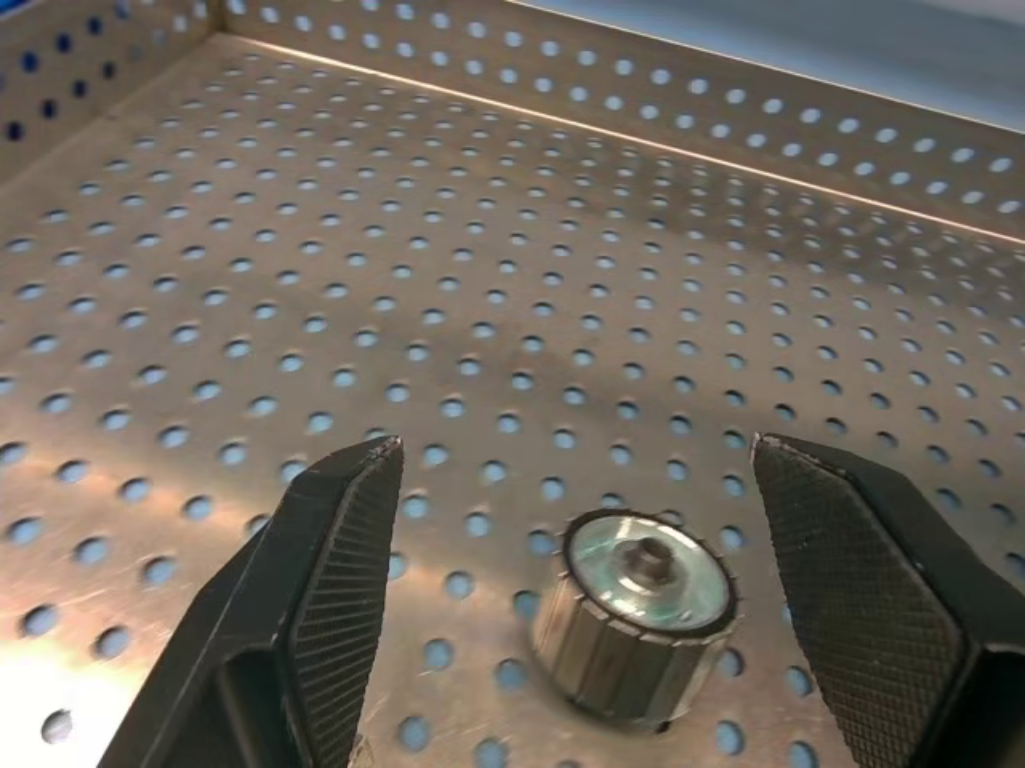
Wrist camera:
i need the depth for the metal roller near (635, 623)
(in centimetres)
11.7 cm

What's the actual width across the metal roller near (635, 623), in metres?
0.035 m

